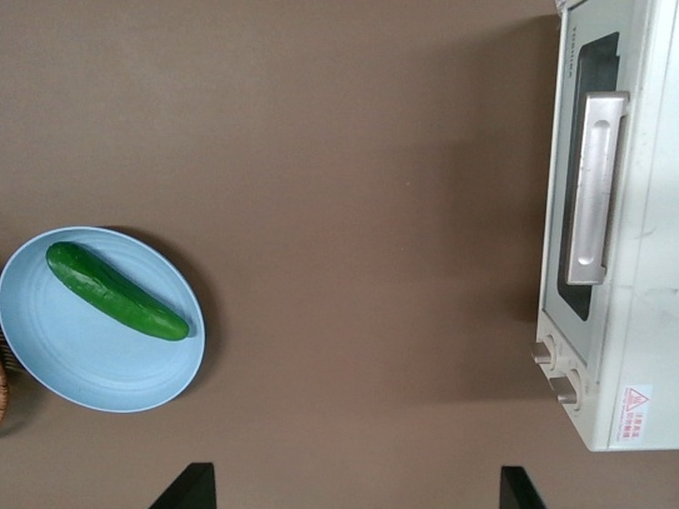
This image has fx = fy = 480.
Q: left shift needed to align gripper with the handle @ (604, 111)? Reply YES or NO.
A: NO
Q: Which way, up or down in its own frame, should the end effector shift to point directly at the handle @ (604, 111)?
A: up
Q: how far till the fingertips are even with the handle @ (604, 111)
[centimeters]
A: 18.4 centimeters
